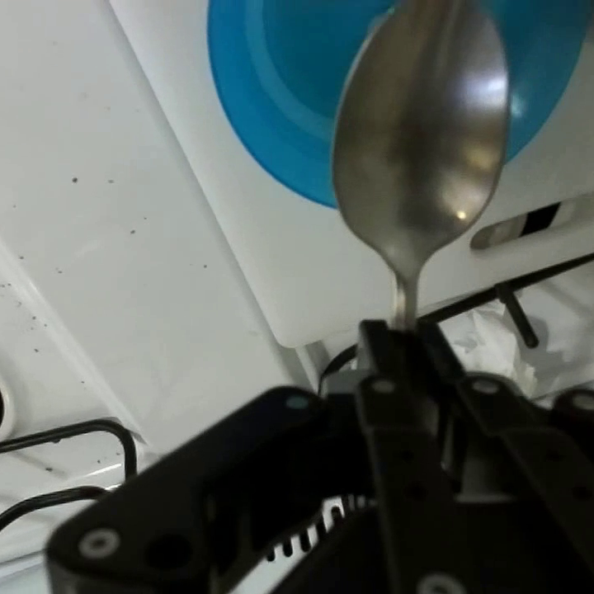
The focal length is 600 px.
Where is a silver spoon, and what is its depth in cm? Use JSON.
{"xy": [423, 116], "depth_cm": 15.0}
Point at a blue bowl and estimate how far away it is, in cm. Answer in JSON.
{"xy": [284, 42], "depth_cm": 23.3}
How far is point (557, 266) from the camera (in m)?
0.324
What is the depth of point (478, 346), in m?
0.335
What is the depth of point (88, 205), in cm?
27.4
